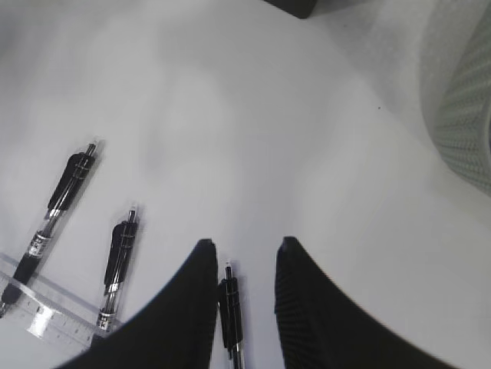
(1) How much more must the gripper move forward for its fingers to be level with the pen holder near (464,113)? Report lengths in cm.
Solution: 7.9
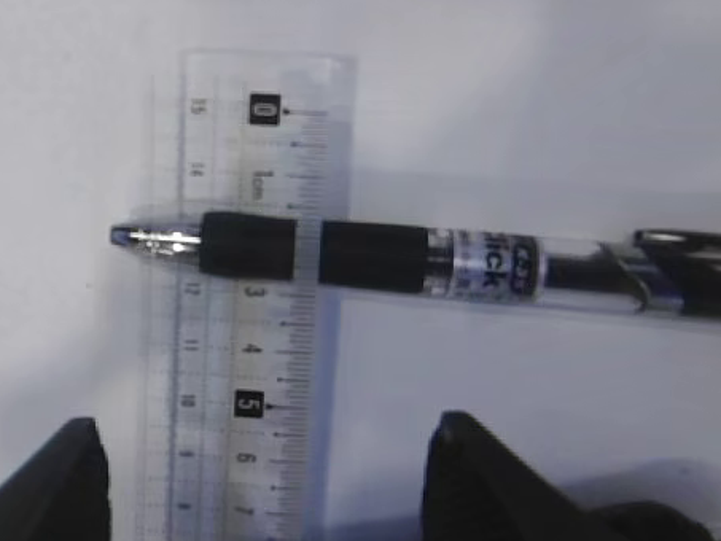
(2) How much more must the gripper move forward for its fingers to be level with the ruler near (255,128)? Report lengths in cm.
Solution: 3.6
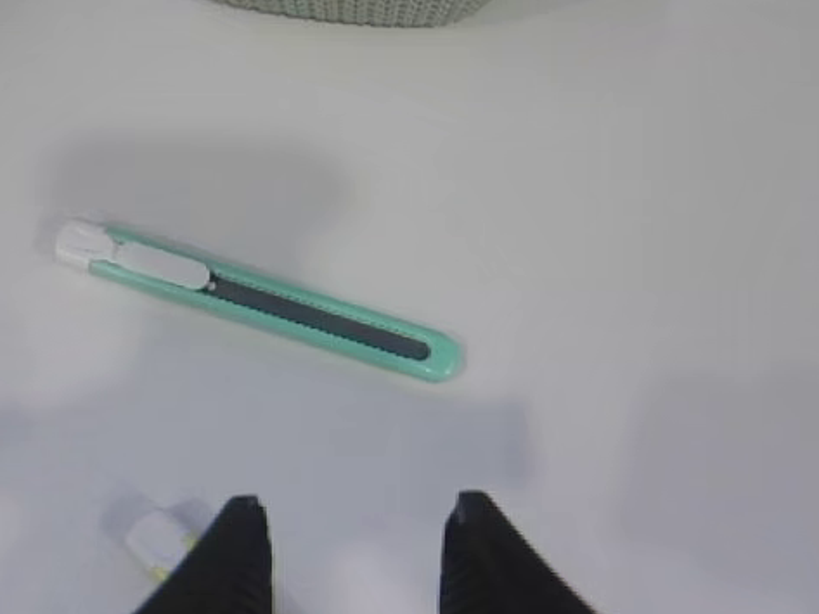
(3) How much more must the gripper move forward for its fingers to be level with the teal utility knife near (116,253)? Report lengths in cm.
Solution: 15.0
